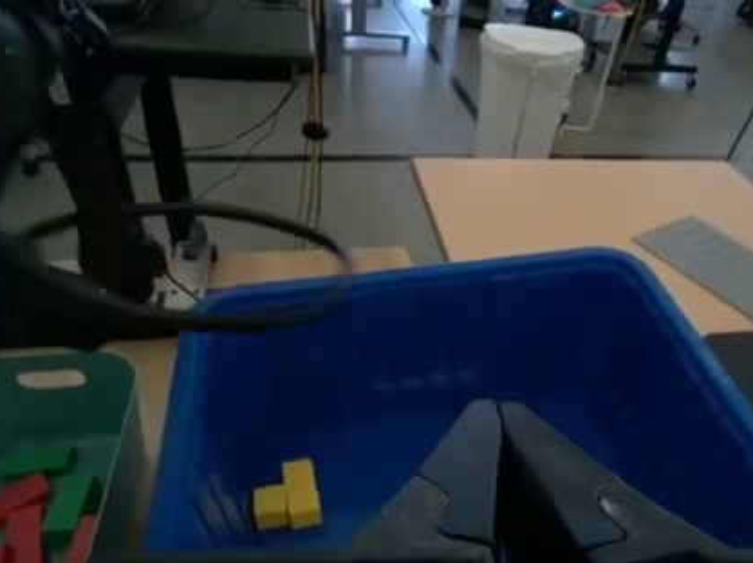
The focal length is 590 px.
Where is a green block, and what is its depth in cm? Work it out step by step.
Location: (80, 488)
Edges: (60, 546), (83, 474)
Size in pixels = sqrt((83 - 60)**2 + (546 - 474)**2) = 76 px
Physical size ~ 6.8 cm
Distance from the camera = focal length * physical size / size in pixels = 590 * 6.8 / 76 = 52.8 cm
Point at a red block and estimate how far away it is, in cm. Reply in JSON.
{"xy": [31, 493], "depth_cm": 56.0}
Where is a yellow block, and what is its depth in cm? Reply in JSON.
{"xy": [271, 516], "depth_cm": 56.1}
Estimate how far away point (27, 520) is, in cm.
54.1
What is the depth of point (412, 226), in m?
2.462
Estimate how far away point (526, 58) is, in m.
2.447
